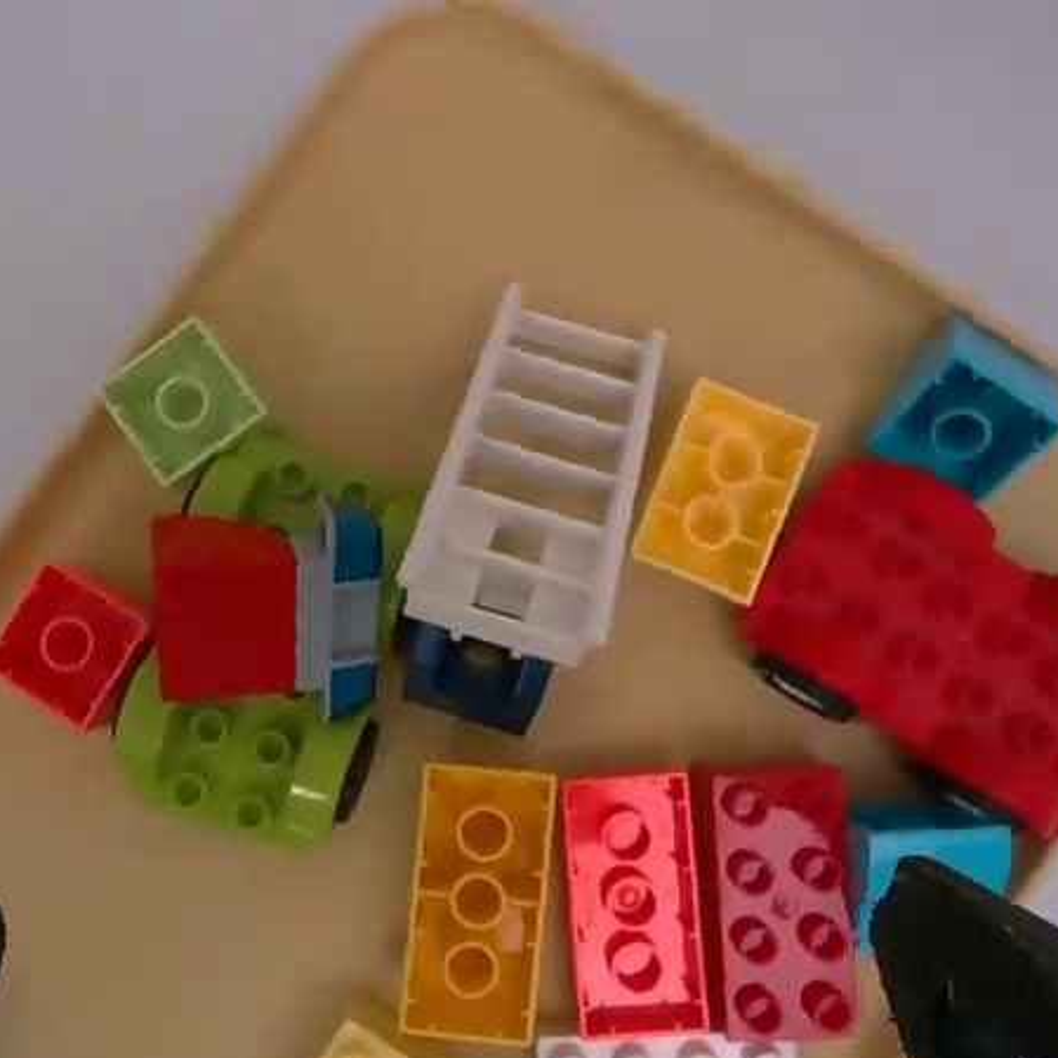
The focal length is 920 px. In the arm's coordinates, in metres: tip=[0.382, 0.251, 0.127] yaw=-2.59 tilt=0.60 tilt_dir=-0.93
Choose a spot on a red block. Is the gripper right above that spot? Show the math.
Red block: at (632, 906)
Where the gripper would land: (462, 788)
Offset right in the image ≈ 0.042 m
Offset up in the image ≈ -0.029 m
Image right, in the arm's axes = (cos(yaw), sin(yaw)) = (cos(-2.59), sin(-2.59)) = (-0.852, -0.524)
Image up, in the arm's axes = (-sin(yaw), cos(yaw)) = (0.524, -0.852)
Move = offset right × image right + offset up × image up = 0.042 × (-0.852, -0.524) + (-0.029) × (0.524, -0.852) = (-0.051, 0.003) m
Target = tip + move = (0.382, 0.251) + (-0.051, 0.003) = (0.331, 0.254) m
Distance to move = √((-0.051)² + 0.003²) = 0.051 m
Lined up (within 0.02 m)? 0.051 ≥ 0.02, so no
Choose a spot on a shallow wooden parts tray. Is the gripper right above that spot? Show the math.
Shallow wooden parts tray: at (432, 177)
Where the gripper would land: (462, 788)
Offset right in the image ≈ -0.007 m
Offset up in the image ≈ 0.166 m
Image right, in the arm's axes = (cos(yaw), sin(yaw)) = (cos(-2.59), sin(-2.59)) = (-0.852, -0.524)
Image up, in the arm's axes = (-sin(yaw), cos(yaw)) = (0.524, -0.852)
Move = offset right × image right + offset up × image up = -0.007 × (-0.852, -0.524) + 0.166 × (0.524, -0.852) = (0.093, -0.138) m
Target = tip + move = (0.382, 0.251) + (0.093, -0.138) = (0.475, 0.113) m
Distance to move = √(0.093² + (-0.138)²) = 0.166 m
Lined up (within 0.02 m)? 0.166 ≥ 0.02, so no
